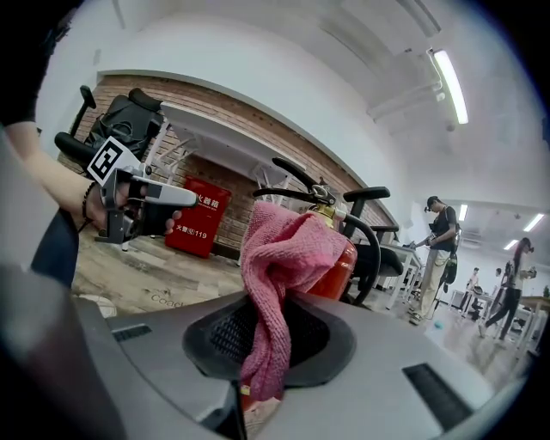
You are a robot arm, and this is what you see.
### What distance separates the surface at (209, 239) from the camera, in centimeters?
87.4 centimeters.

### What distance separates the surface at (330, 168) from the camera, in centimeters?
143.1 centimeters.

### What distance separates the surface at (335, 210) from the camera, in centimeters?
16.9 centimeters.

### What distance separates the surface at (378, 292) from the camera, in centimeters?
171.0 centimeters.

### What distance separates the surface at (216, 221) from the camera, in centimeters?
87.9 centimeters.

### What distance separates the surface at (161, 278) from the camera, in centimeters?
45.9 centimeters.

